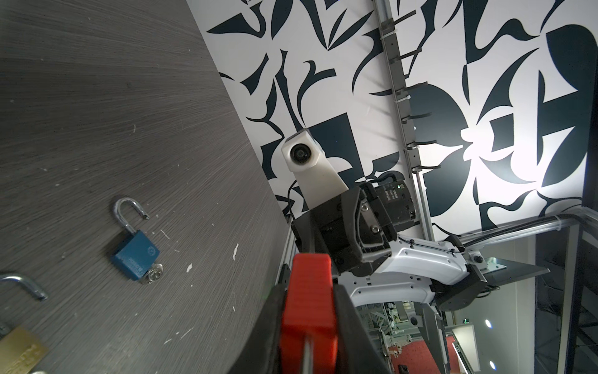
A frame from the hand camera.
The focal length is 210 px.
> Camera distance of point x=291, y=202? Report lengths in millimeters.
It's 758 mm away.
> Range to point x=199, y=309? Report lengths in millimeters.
291 mm from the camera.
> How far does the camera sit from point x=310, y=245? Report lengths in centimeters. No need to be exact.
Point x=310, y=245 sits about 18 cm away.
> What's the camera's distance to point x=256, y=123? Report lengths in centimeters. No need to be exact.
Roughly 66 cm.
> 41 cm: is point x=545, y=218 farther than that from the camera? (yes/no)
yes
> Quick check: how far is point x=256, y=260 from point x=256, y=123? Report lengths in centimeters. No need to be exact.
Looks like 39 cm.
